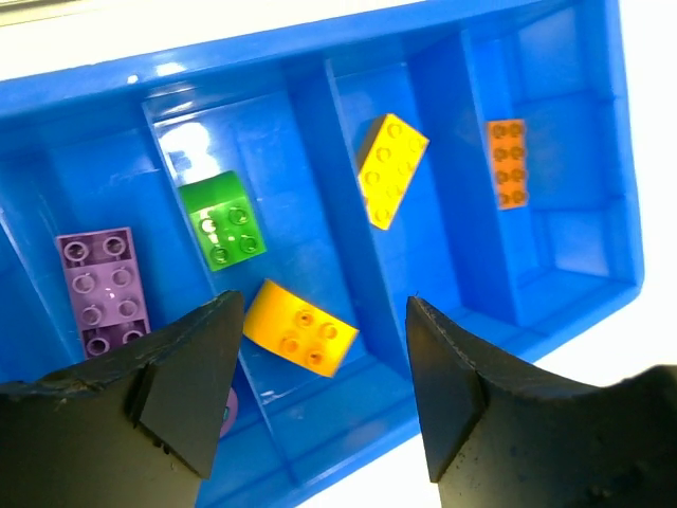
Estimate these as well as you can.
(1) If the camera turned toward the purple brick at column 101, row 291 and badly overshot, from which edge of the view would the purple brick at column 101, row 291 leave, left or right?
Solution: right
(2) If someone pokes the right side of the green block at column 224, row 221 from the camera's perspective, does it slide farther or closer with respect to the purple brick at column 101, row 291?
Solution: closer
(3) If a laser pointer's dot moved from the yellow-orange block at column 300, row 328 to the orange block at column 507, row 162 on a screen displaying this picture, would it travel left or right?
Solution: right
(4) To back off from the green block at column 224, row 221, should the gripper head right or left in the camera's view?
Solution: right
